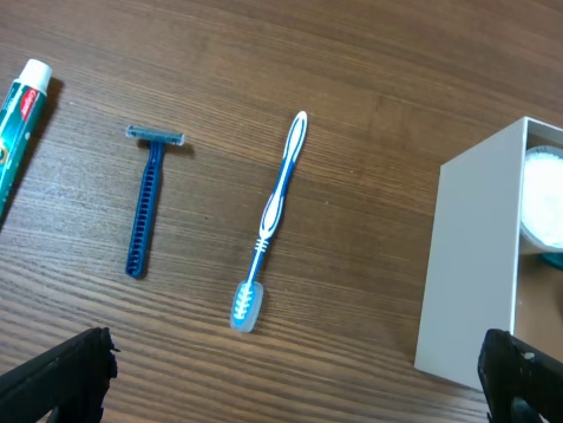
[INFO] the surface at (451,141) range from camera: 36 cm
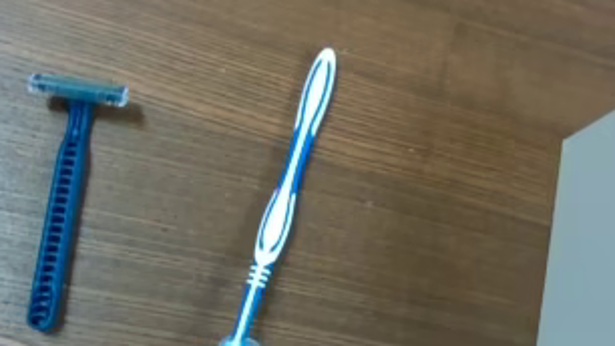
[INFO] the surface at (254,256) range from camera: 31 cm
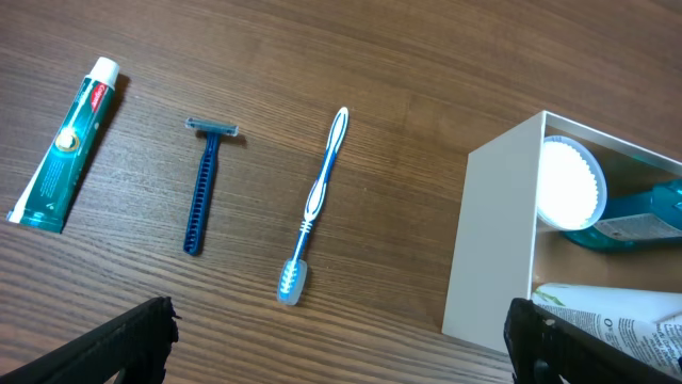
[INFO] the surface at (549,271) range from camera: 35 cm
